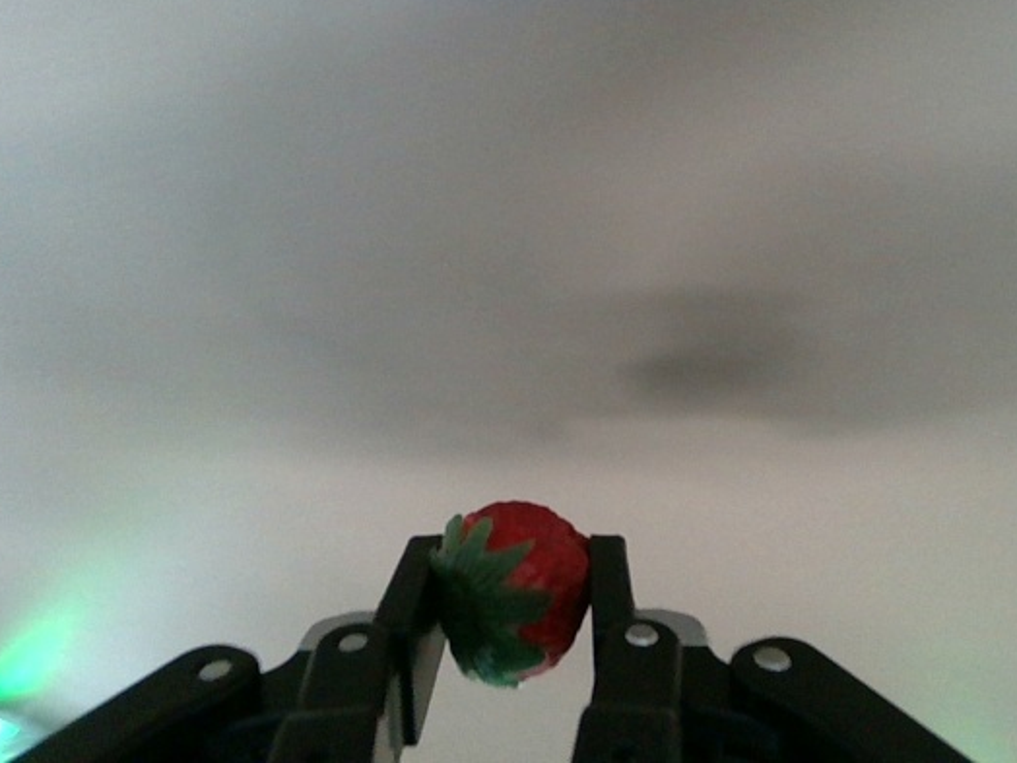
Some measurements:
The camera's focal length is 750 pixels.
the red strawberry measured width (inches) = 1
